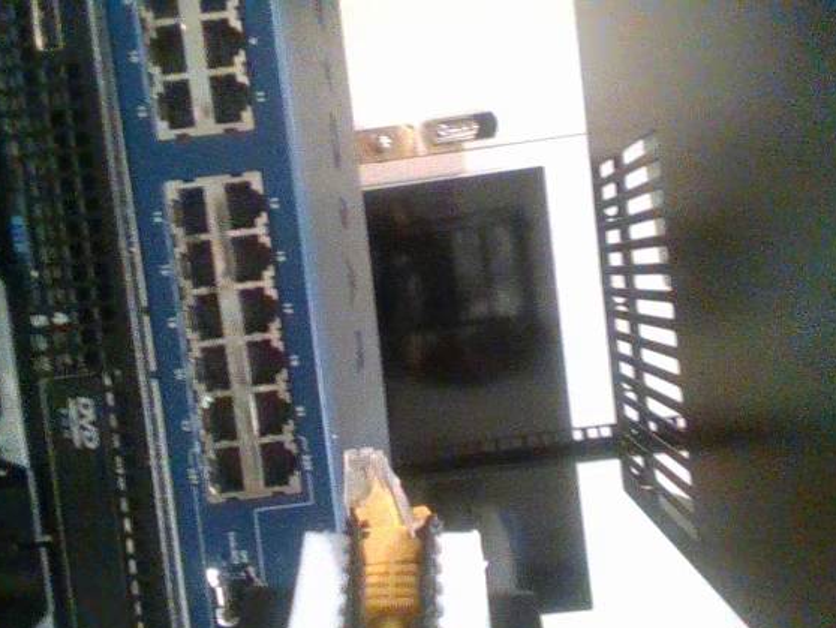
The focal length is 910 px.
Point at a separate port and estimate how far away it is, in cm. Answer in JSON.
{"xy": [244, 203], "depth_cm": 24.5}
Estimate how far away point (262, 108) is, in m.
0.243
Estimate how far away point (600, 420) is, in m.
0.997
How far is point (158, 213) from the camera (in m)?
0.245
